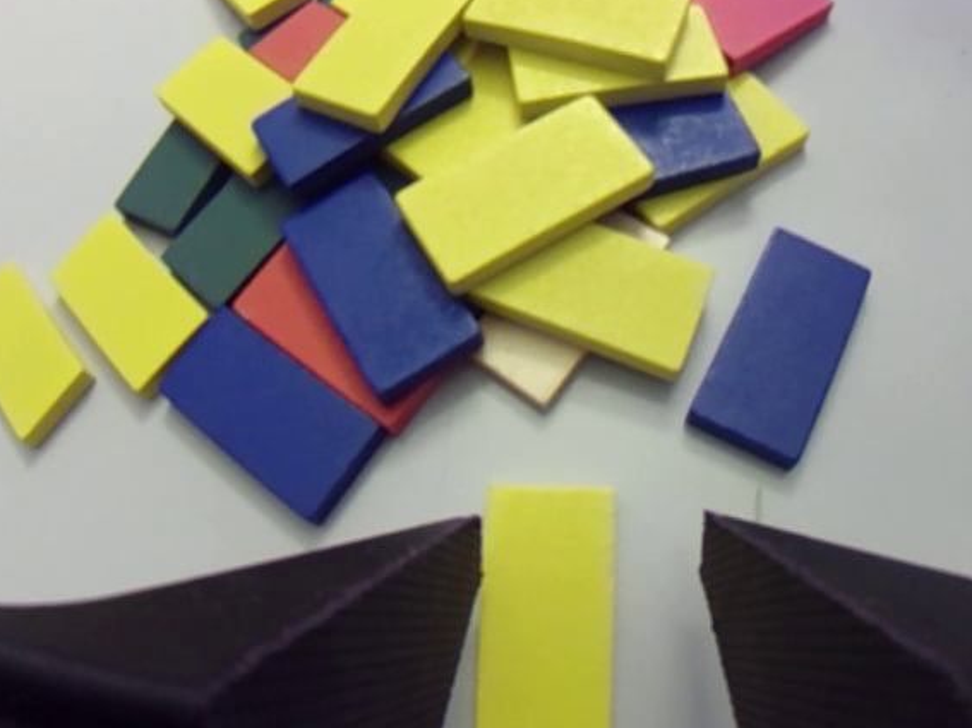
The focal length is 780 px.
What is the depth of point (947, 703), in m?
0.053
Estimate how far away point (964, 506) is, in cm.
12.9
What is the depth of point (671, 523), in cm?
12.9
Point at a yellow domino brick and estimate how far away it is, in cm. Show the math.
Location: (546, 525)
Edges: (480, 613), (612, 617)
Span in the image = √((612 - 480)² + (617 - 613)²) = 132 px
Actual span ≈ 2.1 cm
Depth = focal length × actual span / span in the image = 780 × 2.1 / 132 = 12.4 cm
